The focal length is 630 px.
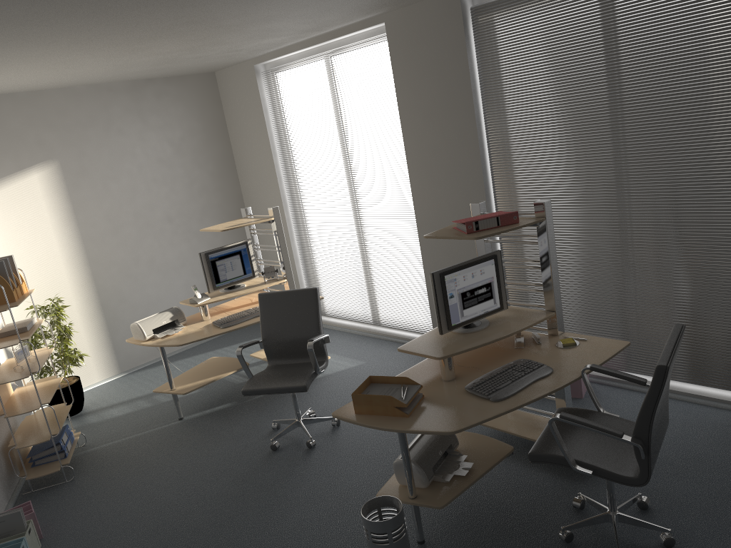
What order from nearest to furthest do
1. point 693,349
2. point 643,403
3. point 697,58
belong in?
point 643,403, point 697,58, point 693,349

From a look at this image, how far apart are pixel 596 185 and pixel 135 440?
13.4 feet

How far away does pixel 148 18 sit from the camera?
3.75 m

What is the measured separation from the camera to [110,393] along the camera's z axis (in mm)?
6331

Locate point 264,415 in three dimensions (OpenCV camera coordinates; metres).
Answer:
(-0.83, 1.17, 5.21)

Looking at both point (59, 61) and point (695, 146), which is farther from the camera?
point (59, 61)

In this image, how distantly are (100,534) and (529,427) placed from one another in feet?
9.15

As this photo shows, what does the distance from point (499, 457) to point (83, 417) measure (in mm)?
4101

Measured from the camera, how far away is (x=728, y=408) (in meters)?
4.08

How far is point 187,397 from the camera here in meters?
5.89

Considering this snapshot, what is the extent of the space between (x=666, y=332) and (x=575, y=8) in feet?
7.41

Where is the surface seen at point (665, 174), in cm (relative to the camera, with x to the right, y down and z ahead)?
(191, -63, 403)

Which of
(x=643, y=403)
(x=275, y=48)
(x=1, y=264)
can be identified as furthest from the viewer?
(x=275, y=48)

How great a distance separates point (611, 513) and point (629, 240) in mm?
1944

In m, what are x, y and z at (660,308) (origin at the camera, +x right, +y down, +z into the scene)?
(2.01, 0.24, 4.31)

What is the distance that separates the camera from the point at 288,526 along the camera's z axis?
146 inches

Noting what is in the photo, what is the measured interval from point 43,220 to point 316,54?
3118mm

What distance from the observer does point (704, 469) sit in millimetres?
3548

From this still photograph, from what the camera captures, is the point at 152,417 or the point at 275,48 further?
the point at 275,48

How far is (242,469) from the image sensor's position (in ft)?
14.5

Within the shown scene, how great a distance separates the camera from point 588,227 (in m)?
4.53

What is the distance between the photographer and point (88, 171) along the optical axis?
6434 millimetres
